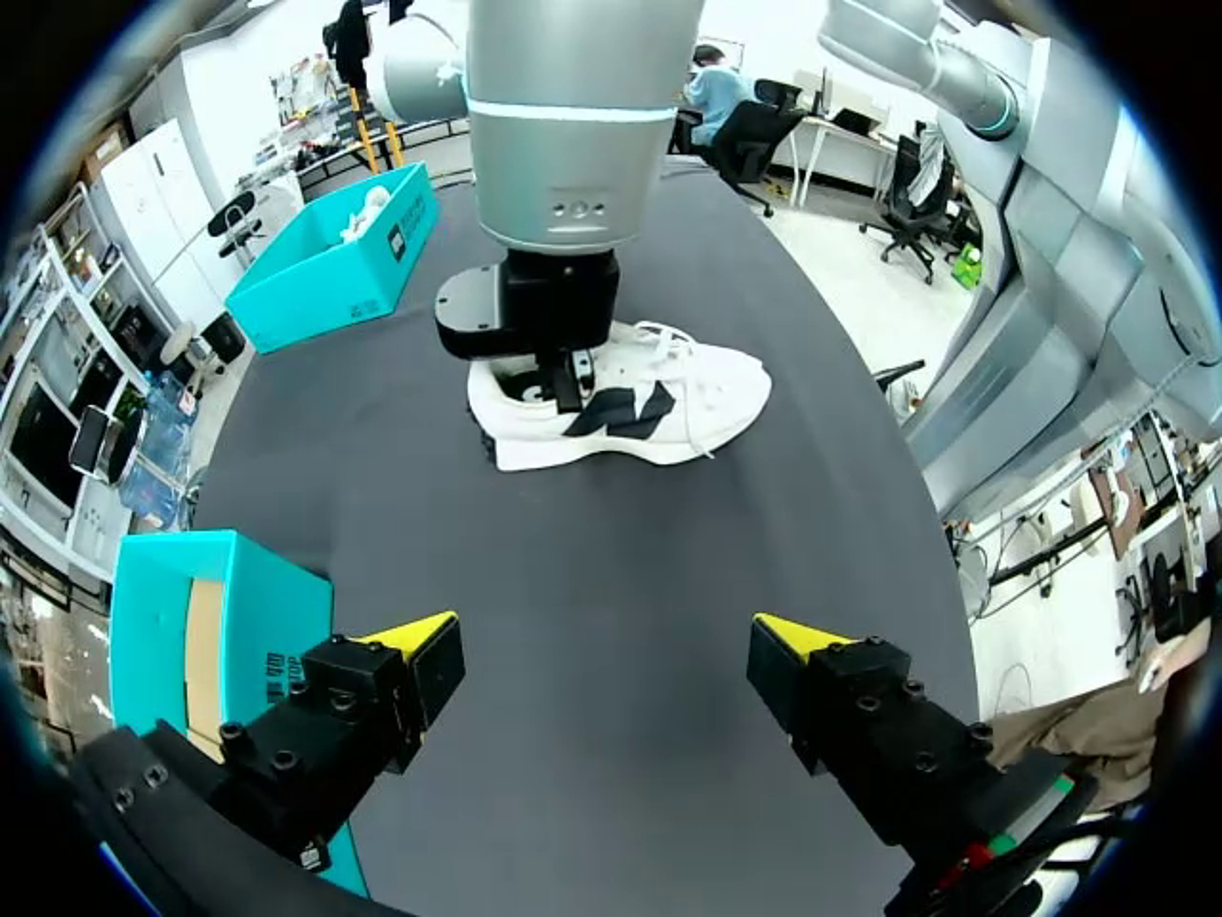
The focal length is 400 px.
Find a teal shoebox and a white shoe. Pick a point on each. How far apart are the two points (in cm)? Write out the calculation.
Teal shoebox: pixel (312, 285), depth ≈ 42.6 cm
White shoe: pixel (673, 400), depth ≈ 34.5 cm
Gap across the image ≈ 53.0 cm
Depth gap = 42.6 − 34.5 = 8.1 cm
Total distance = √(gap across the image² + depth gap²) = √(53.0² + 8.1²) = 53.6 cm
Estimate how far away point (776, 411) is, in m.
0.42
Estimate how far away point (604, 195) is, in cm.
14.7
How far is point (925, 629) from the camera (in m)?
0.29
